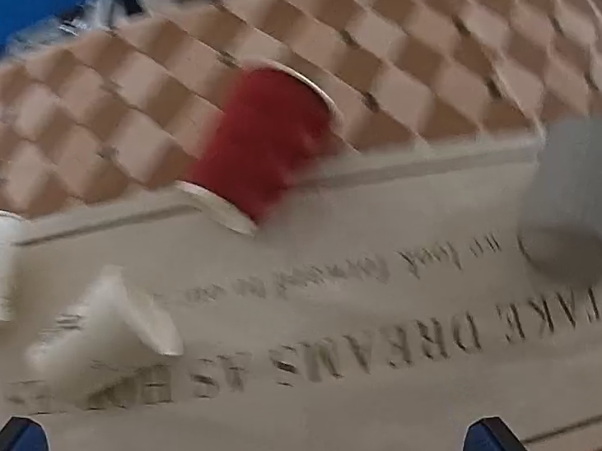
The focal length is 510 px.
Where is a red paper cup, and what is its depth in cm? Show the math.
Position in the image: (273, 129)
Edges: (218, 125), (301, 171)
Span in pixels = √((301 − 218)² + (171 − 125)²) = 95 px
Physical span ≈ 7.0 cm
Distance = focal length × physical span / span in pixels = 510 × 7.0 / 95 = 37.6 cm
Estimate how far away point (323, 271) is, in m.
0.375
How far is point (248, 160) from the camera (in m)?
0.347
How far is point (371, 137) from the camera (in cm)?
41.0
